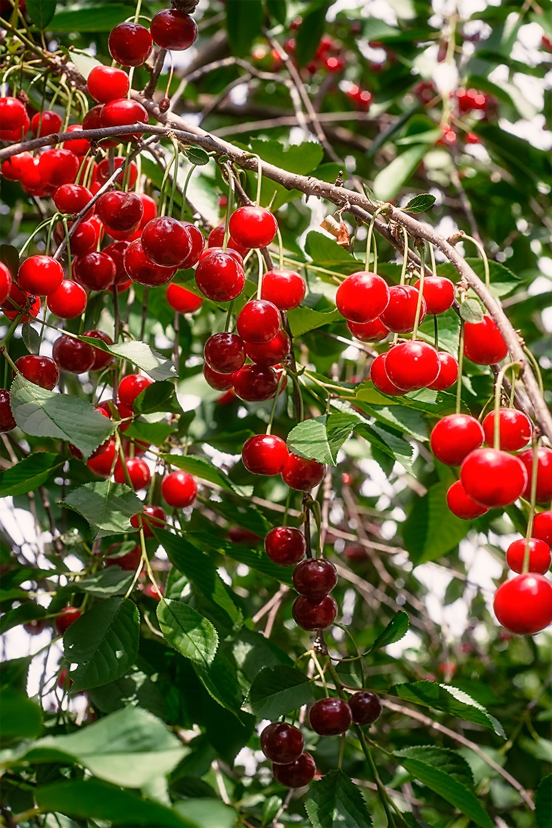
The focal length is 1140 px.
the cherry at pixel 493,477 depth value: 0.348 m
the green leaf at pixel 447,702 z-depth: 0.449 m
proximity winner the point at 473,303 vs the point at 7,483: the point at 473,303
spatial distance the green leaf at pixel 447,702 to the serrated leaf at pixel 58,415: 0.188 m
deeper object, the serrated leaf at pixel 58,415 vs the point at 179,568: the point at 179,568
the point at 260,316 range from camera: 0.425 m
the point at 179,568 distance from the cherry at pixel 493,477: 0.187 m
